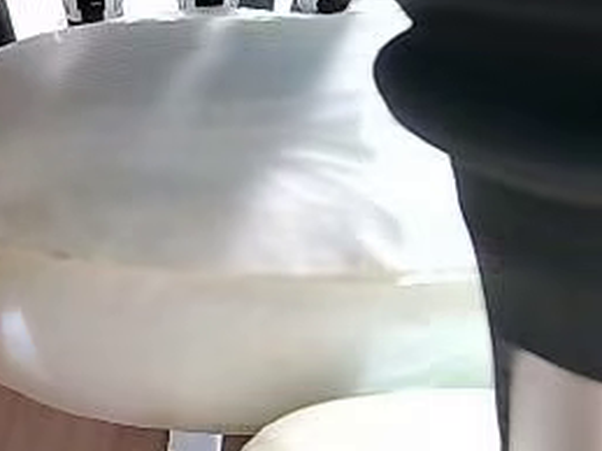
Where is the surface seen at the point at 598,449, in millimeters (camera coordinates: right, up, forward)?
(19, -15, 53)

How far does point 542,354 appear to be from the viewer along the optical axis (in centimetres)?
5.3

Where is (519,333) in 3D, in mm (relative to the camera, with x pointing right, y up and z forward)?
(14, -7, 54)

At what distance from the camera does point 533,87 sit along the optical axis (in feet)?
0.162

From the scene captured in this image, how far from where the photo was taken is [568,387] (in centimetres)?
5.3

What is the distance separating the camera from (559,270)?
0.049 meters

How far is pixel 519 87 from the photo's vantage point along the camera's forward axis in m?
0.050

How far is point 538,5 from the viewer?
47 millimetres

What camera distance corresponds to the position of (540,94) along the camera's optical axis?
1.92 inches

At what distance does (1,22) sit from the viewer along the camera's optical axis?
135 millimetres

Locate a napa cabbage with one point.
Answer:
(180, 201)
